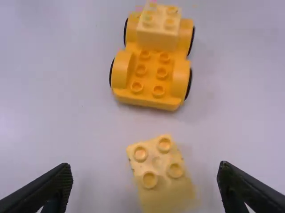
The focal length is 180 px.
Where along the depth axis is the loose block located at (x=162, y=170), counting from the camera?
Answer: 10.2 cm.
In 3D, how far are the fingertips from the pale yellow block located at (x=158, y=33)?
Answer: 9.7 cm.
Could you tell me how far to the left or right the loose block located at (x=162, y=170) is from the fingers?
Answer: 1.1 cm to the right.
